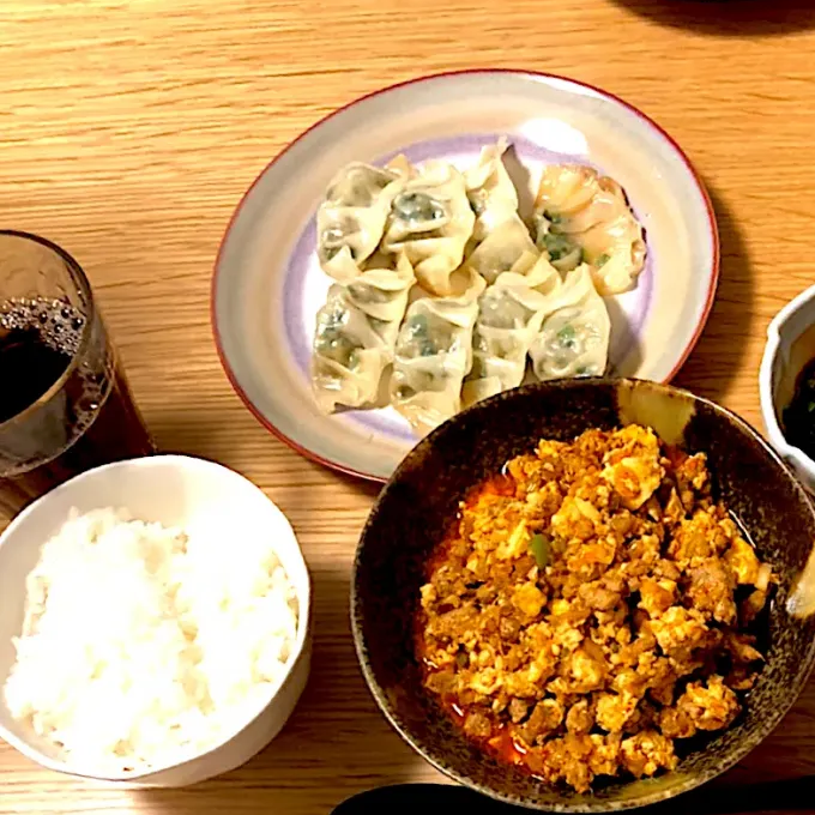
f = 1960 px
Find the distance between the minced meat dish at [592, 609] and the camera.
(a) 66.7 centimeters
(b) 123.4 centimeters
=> (a)
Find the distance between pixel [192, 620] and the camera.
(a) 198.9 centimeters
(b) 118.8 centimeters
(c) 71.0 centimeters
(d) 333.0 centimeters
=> (c)
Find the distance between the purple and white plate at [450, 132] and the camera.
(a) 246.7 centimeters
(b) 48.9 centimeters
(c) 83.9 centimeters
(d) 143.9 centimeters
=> (c)
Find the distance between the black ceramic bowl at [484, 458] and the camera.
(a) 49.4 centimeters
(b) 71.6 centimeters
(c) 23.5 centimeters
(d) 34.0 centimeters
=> (b)
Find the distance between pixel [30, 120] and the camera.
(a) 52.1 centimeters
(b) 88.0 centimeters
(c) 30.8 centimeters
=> (b)
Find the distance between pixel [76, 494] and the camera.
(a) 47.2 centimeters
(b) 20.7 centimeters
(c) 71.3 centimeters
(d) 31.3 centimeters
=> (c)
